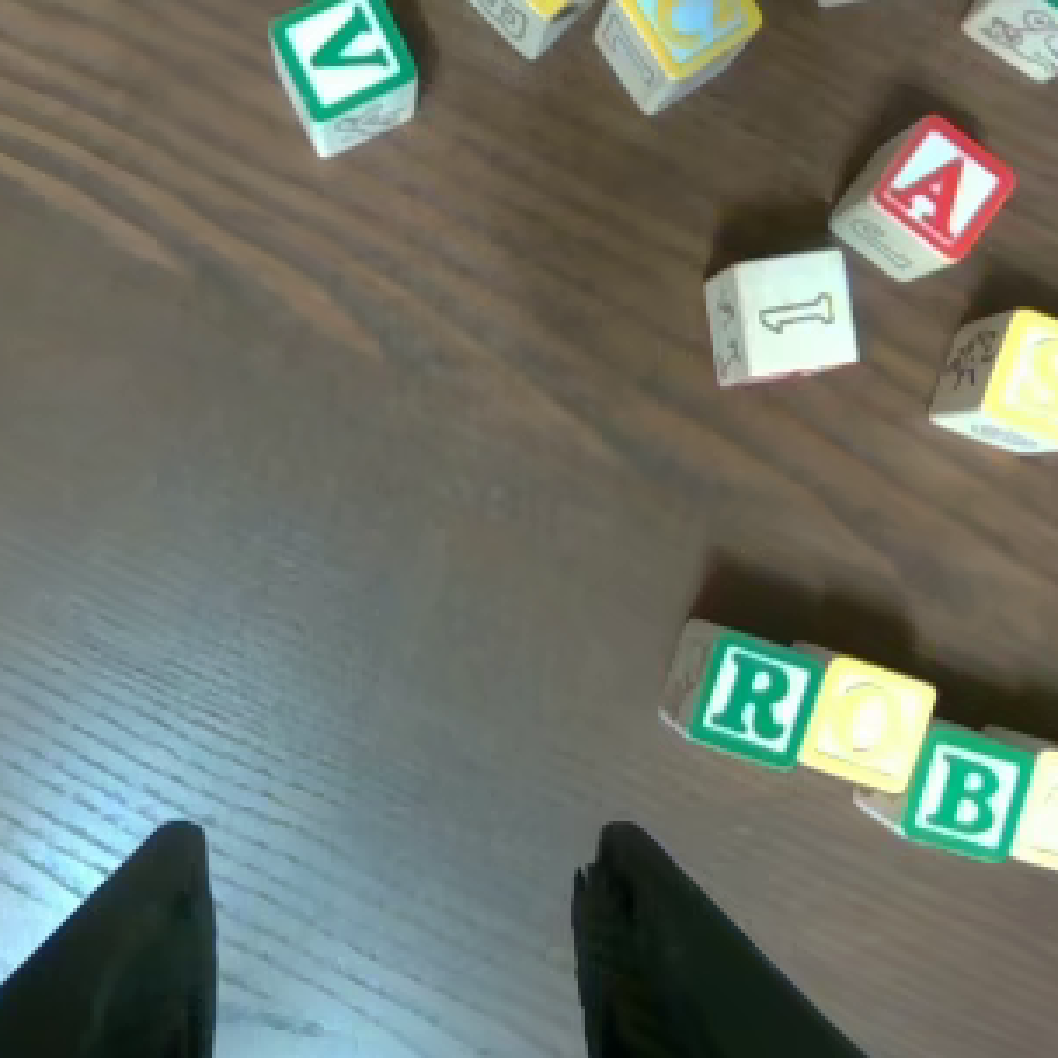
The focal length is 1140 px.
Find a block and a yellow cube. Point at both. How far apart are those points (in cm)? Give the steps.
Block: at (676, 29), depth ≈ 29.3 cm
Yellow cube: at (1024, 381), depth ≈ 29.3 cm
Offset across the image ≈ 12.9 cm
Depth offset = 29.3 - 29.3 = 0.0 cm
Straight-line distance = sqrt(offset across the image^2 + depth offset^2) = sqrt(12.9^2 + 0.0^2) = 12.9 cm
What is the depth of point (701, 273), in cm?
32.3
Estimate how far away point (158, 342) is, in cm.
32.2
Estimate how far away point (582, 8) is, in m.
0.311
